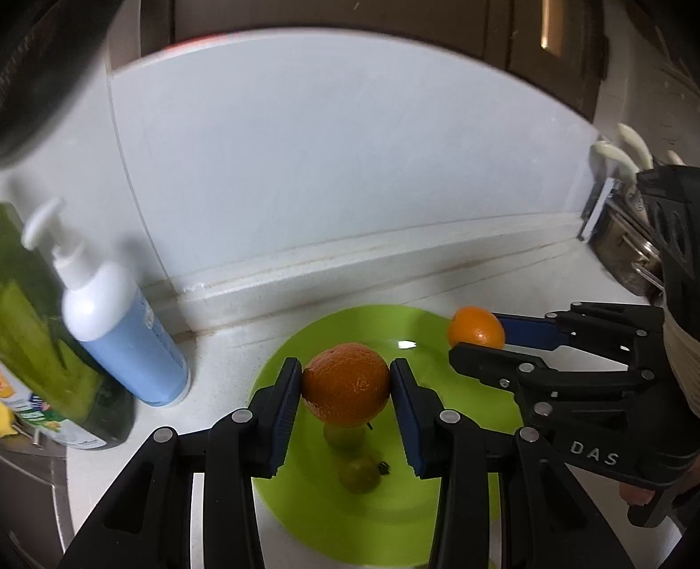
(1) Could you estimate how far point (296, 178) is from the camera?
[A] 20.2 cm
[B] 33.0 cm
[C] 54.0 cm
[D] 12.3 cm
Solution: A
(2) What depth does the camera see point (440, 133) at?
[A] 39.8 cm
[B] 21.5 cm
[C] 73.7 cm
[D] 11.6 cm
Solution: B
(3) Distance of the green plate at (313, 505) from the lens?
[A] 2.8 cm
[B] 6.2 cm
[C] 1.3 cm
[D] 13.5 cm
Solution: D
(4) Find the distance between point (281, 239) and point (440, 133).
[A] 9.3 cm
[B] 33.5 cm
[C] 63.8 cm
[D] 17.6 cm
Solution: D
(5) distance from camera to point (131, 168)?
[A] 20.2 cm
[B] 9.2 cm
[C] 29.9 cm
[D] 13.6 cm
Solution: D
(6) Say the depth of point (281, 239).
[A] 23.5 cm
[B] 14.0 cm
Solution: A
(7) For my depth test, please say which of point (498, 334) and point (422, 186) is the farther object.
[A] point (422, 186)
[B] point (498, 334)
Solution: A
